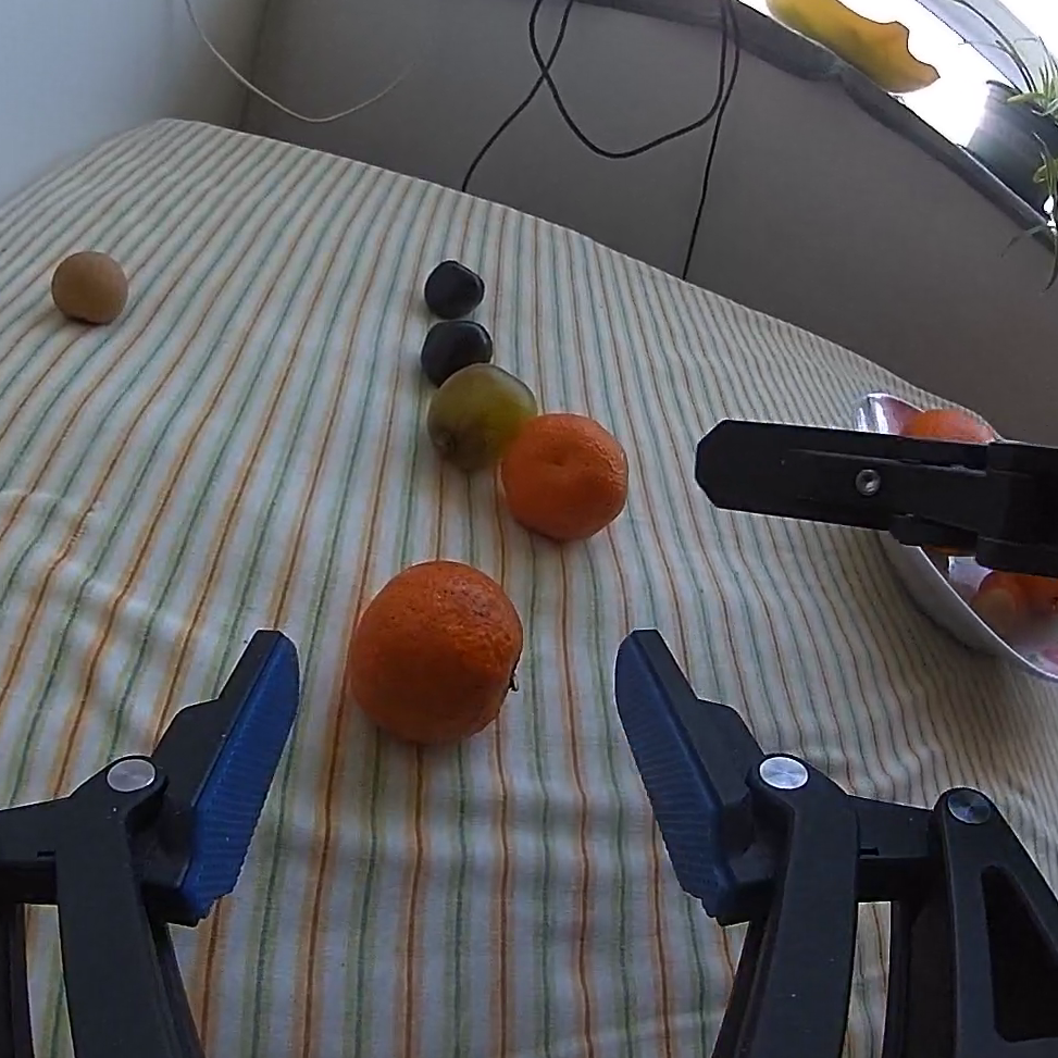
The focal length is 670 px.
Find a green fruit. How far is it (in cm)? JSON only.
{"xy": [480, 408], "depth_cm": 20.1}
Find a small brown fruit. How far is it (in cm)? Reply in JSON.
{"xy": [87, 285], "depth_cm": 19.4}
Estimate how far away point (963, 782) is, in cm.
16.8
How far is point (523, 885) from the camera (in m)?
0.120
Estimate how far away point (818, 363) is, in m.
0.375
